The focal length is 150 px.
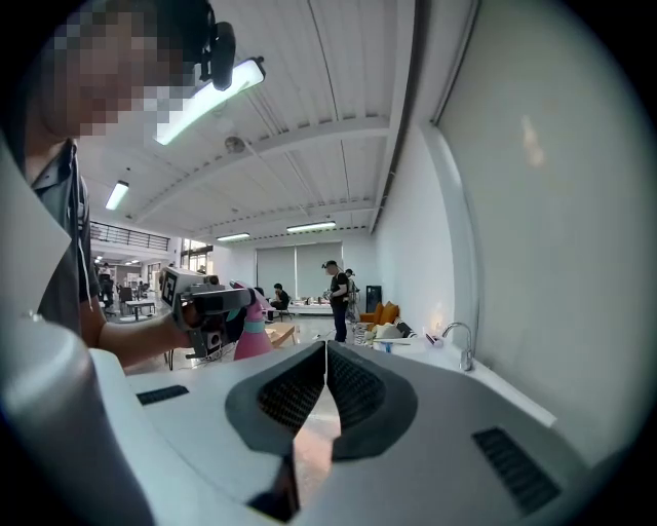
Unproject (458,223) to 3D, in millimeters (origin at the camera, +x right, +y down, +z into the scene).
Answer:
(841, -255, 823)

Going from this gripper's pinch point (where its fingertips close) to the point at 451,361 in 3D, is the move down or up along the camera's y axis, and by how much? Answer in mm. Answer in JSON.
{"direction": "down", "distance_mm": 507}

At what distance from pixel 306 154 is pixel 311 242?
282.5 cm

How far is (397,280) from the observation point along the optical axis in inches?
87.03

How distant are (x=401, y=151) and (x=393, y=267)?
5.498 ft

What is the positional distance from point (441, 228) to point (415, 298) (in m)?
0.836

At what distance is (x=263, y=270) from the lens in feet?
14.948

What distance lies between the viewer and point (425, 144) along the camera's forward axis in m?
0.926

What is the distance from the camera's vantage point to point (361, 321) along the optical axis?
8.834 ft

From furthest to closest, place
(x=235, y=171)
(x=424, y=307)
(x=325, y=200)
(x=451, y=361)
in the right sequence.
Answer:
(x=325, y=200) → (x=235, y=171) → (x=424, y=307) → (x=451, y=361)

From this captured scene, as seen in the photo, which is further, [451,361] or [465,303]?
[465,303]

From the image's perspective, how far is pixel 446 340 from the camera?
0.827m

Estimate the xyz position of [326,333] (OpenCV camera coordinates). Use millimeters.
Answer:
(-40, 1530, 3192)

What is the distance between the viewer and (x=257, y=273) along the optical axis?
4580 mm

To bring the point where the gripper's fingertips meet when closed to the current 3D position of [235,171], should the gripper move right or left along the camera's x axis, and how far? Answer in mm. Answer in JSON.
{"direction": "left", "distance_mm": 1304}

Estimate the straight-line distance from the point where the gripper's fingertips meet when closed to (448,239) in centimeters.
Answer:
110.5

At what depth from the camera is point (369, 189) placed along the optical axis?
101.30 inches

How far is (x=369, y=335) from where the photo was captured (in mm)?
1887

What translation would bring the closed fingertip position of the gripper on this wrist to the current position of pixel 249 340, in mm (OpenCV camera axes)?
(-102, 55, 82)

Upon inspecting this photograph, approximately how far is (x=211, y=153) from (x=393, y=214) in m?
2.607

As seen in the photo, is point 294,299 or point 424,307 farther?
point 294,299

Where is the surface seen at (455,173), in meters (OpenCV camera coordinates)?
(0.905, -0.642, 0.839)

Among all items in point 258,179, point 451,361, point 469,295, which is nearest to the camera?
point 451,361

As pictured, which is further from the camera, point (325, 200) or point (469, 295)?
point (325, 200)

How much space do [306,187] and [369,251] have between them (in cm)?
252.6

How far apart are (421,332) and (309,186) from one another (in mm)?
2574

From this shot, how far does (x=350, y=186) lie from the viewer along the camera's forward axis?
2469 mm
